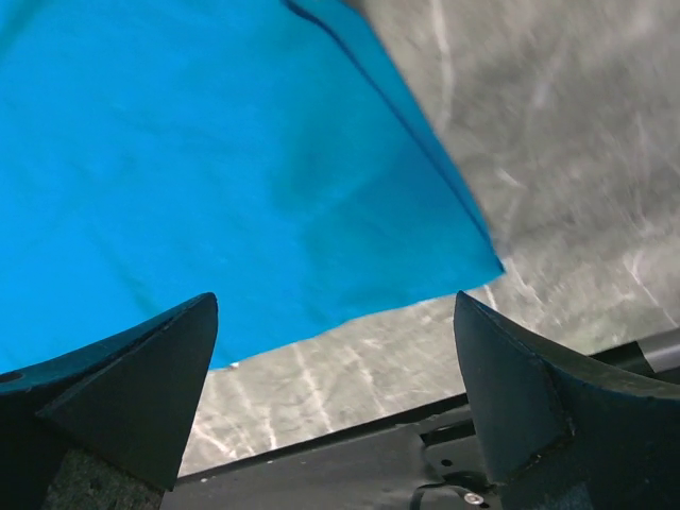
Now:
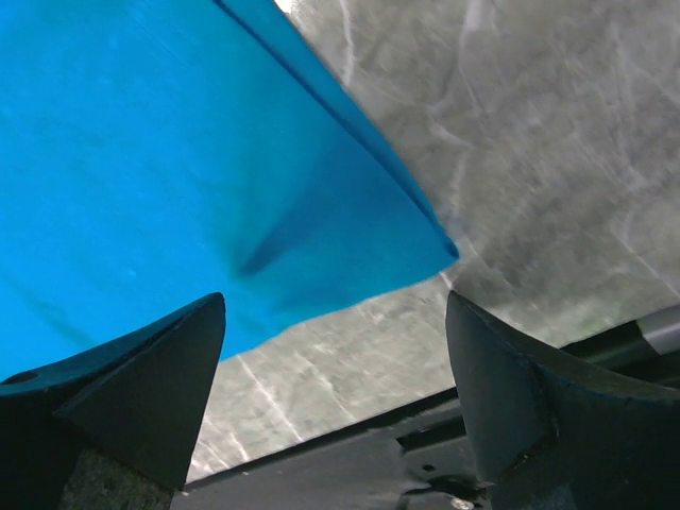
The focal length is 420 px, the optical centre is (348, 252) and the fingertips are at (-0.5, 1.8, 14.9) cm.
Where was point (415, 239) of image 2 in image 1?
[470, 255]
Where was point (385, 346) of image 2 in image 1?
[426, 346]
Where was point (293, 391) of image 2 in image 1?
[336, 381]
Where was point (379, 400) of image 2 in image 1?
[412, 395]
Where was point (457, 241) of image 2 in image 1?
[503, 260]
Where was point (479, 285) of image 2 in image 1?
[515, 299]
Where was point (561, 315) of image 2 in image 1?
[578, 330]
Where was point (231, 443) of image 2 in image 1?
[263, 429]
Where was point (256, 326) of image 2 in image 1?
[319, 317]
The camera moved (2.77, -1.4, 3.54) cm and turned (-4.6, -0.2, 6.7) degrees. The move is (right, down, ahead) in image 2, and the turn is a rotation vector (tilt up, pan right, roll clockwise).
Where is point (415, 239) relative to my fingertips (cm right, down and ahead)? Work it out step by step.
Match in image 1: (470, 255)
Lens distortion: small
Corrected for the turn = (470, 255) rotated by (4.6, 0.2, -6.7) degrees = (470, 207)
Shift in x = 470 - 415 = 55 px
Pixels from centre = 470 - 348 = 122 px
Depth = (focal length * move right - pixels from centre * move ahead) / shift = (420 * 2.77 - 122 * 3.54) / 55 = (1163.4 - 431.88) / 55 = 731.52 / 55 = 13.3 cm
Right of the camera = (x - centre x) * depth / focal length = (415 - 348) * 13.3 / 420 = 2.1 cm
Down from the camera = (y - centre y) * depth / focal length = (239 - 252) * 13.3 / 420 = -0.4 cm
Offset = (right, down, depth) - fingertips = (2.1, -0.4, 13.3) - (-0.5, 1.8, 14.9) = (2.6, -2.2, -1.6) cm
Between the fingers? no
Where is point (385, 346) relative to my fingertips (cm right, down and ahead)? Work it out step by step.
Match in image 1: (426, 346)
Lens distortion: small
Corrected for the turn = (426, 346) rotated by (4.6, 0.2, -6.7) degrees = (435, 302)
Shift in x = 435 - 385 = 50 px
Pixels from centre = 435 - 348 = 87 px
Depth = (focal length * move right - pixels from centre * move ahead) / shift = (420 * 2.77 - 87 * 3.54) / 50 = (1163.4 - 307.98) / 50 = 855.42 / 50 = 17.1 cm
Right of the camera = (x - centre x) * depth / focal length = (385 - 348) * 17.1 / 420 = 1.5 cm
Down from the camera = (y - centre y) * depth / focal length = (346 - 252) * 17.1 / 420 = 3.8 cm
Offset = (right, down, depth) - fingertips = (1.5, 3.8, 17.1) - (-0.5, 1.8, 14.9) = (2.0, 2.0, 2.2) cm
Between the fingers? no
